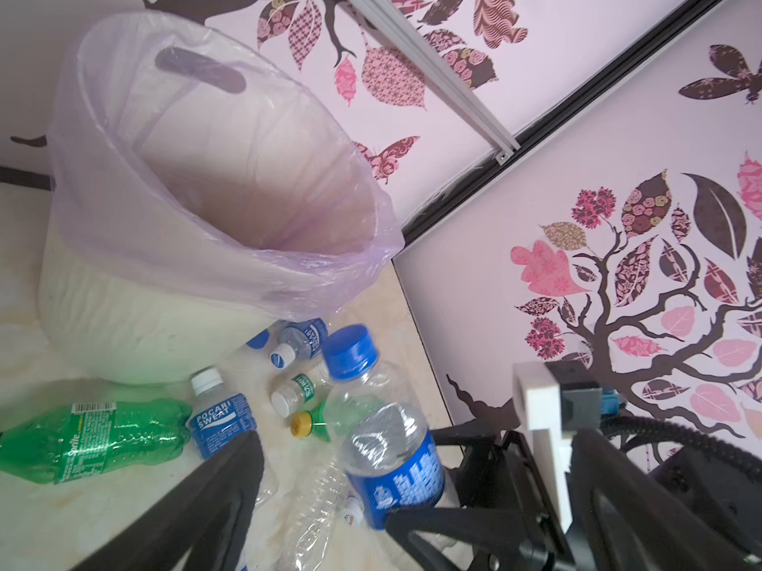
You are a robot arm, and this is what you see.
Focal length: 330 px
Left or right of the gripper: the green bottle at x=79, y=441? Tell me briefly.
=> Left, as far as I can tell.
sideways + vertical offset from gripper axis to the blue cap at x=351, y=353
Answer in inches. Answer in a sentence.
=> You'd move 1.3 inches to the left and 1.5 inches down.
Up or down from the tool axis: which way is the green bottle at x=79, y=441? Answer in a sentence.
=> Move down.
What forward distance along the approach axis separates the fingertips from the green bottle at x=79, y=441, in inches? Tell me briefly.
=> Looks like 5.3 inches.
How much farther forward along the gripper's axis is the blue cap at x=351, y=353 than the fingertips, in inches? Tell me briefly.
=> Approximately 3.3 inches.
